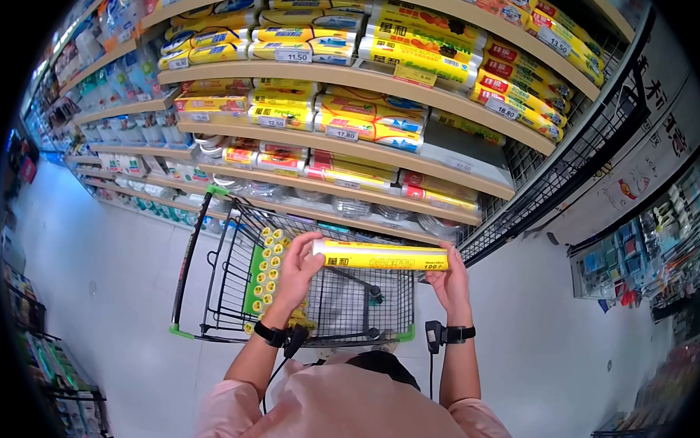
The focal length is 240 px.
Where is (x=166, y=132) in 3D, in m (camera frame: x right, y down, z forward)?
(-0.788, -0.373, 0.753)

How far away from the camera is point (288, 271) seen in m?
0.413

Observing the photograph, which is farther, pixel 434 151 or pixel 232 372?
pixel 434 151

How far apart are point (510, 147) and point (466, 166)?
0.313 meters

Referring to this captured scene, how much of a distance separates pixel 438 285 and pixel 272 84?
68.5 centimetres

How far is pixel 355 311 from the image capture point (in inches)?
43.10

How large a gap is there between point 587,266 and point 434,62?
2.353 meters

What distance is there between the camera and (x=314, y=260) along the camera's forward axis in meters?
0.408

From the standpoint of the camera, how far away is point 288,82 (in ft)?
1.909

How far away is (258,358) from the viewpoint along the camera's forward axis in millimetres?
352

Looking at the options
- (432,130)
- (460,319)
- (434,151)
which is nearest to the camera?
(460,319)

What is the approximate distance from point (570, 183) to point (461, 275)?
0.563 m

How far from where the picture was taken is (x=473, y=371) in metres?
0.353

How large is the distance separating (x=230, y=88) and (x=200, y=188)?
2.420 feet

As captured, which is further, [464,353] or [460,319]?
[460,319]

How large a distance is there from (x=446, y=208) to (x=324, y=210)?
530 millimetres

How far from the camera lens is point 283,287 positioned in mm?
408

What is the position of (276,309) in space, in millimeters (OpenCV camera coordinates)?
(-135, 161, 397)

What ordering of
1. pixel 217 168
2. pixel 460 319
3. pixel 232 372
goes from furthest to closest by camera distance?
pixel 217 168, pixel 460 319, pixel 232 372

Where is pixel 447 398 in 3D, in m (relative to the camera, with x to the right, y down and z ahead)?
(0.183, 0.349, 0.341)

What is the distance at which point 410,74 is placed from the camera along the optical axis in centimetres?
44.6

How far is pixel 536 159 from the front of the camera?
598 mm
